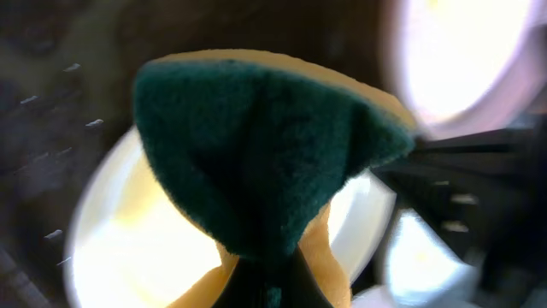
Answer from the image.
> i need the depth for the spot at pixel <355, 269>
Around 23.1 centimeters
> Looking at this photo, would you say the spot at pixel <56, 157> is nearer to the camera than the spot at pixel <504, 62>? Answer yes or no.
Yes
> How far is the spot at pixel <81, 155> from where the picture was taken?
Around 12.1 centimeters
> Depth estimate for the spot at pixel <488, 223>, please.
Around 13.9 centimeters
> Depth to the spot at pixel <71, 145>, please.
Around 11.8 centimeters
